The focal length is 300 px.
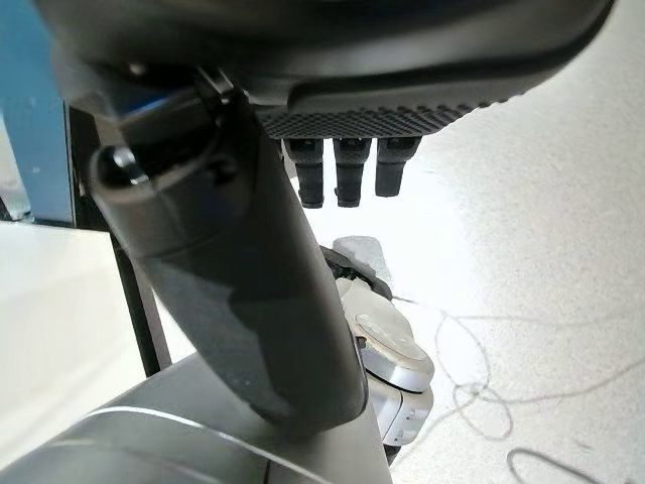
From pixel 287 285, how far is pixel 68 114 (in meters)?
0.374

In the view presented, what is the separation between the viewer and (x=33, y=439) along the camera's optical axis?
1.274ft

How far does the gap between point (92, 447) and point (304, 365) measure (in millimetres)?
47

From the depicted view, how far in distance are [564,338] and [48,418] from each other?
86.7 centimetres

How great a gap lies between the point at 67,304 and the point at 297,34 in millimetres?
644

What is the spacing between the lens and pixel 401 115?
0.235 feet

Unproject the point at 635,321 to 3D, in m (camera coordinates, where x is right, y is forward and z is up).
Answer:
(0.591, 0.563, -0.129)

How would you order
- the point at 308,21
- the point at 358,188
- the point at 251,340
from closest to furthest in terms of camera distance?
1. the point at 308,21
2. the point at 251,340
3. the point at 358,188

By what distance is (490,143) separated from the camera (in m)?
0.611

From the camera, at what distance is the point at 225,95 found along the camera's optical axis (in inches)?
1.98

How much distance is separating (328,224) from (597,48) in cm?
62.6

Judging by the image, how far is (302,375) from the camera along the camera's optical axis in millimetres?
76

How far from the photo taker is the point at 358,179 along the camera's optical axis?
15.9 cm

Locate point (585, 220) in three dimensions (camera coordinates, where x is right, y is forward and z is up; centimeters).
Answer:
(50.4, 57.8, 6.2)

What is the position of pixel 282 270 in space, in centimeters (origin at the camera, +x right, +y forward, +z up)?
(-0.8, 6.1, -0.4)

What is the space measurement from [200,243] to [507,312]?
687 mm

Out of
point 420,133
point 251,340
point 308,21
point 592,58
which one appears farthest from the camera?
point 592,58

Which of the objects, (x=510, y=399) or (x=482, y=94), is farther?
(x=510, y=399)

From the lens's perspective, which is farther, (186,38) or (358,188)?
(358,188)

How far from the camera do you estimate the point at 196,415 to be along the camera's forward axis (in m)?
0.081

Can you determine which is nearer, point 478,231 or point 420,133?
point 420,133

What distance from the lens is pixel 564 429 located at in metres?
0.586

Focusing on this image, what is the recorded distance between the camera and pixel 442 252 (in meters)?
0.625
